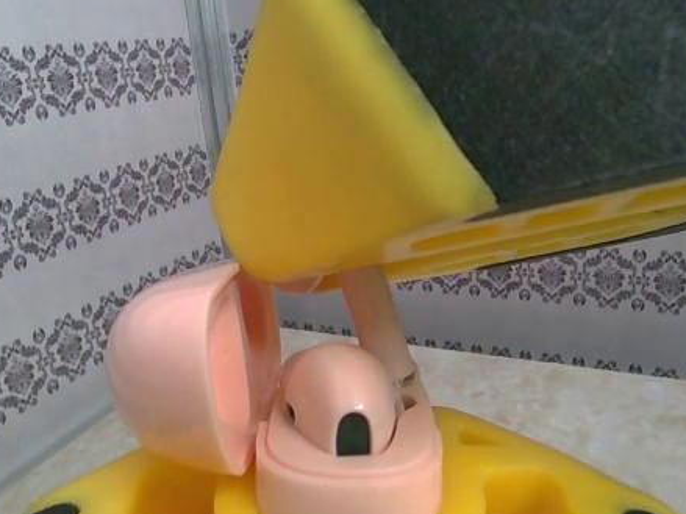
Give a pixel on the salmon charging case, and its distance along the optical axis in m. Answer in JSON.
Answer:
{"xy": [347, 502], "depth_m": 0.059}

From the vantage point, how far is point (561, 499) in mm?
67

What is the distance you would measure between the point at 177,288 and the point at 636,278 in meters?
0.67

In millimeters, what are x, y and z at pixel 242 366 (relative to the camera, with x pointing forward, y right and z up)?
(74, -12, -13)

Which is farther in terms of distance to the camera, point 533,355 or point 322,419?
point 533,355

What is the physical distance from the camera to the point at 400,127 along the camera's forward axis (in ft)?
0.18

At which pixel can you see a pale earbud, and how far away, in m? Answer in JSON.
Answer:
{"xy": [378, 308], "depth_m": 0.084}

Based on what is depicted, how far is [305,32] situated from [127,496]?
2.05 inches

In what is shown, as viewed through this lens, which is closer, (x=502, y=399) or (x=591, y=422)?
(x=591, y=422)

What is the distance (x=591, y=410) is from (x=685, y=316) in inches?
6.67

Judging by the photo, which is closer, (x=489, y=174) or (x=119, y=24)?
(x=489, y=174)

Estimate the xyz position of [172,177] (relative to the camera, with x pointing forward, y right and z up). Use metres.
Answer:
(0.756, -0.210, 0.099)

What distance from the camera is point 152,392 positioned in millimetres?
65

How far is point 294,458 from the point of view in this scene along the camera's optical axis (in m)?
0.06

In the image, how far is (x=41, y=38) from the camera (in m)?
0.58

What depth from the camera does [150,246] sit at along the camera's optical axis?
733 mm

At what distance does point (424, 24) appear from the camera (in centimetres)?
5.4

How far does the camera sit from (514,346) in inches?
29.14

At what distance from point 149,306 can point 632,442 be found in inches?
21.39
